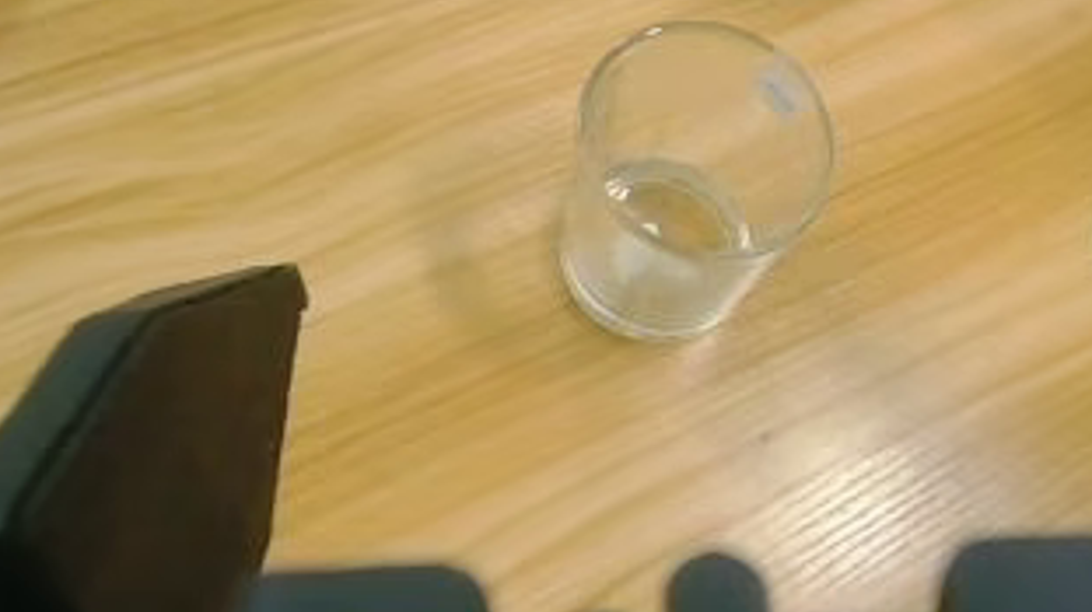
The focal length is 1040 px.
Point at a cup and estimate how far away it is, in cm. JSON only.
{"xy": [705, 131], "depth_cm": 33.8}
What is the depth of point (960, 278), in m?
0.377
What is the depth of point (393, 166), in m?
0.344
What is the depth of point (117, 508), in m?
0.085
